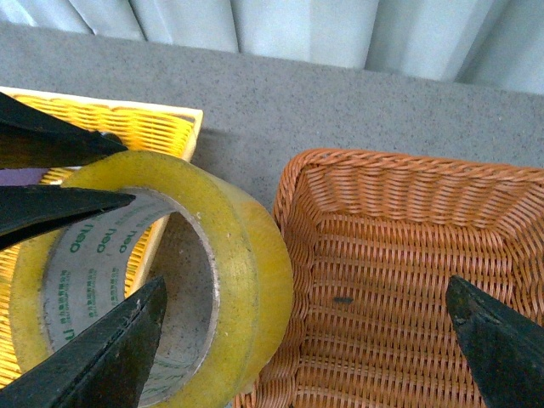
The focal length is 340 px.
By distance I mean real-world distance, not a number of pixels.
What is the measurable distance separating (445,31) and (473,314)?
15.05 inches

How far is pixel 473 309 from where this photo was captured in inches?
3.41

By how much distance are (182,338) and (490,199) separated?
0.967 ft

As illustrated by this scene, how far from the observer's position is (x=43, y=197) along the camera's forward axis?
11.3 cm

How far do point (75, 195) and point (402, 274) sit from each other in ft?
0.856

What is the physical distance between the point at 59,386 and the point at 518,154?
431mm

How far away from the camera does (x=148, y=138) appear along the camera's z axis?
361 mm

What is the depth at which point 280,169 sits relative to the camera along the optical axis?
37.0cm

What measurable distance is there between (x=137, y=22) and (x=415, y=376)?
53.9 centimetres

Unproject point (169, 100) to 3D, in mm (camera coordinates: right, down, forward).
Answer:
(-132, -138, 433)

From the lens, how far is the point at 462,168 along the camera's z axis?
275 mm

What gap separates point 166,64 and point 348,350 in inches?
16.68

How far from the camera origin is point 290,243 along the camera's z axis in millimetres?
276

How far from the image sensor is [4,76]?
1.577 ft

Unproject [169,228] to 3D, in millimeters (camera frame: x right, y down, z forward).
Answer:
(-106, 21, 349)

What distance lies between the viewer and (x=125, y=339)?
0.076 metres

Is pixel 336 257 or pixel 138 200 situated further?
pixel 336 257

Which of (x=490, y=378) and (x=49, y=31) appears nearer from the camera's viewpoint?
(x=490, y=378)

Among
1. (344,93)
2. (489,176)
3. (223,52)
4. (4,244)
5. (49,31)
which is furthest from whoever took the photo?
(49,31)

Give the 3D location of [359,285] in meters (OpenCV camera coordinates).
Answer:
(0.075, 0.067, 0.293)

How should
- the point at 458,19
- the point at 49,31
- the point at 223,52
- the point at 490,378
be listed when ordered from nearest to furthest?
the point at 490,378
the point at 458,19
the point at 223,52
the point at 49,31

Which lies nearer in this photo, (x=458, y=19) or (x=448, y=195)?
(x=448, y=195)

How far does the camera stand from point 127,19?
46.7 centimetres
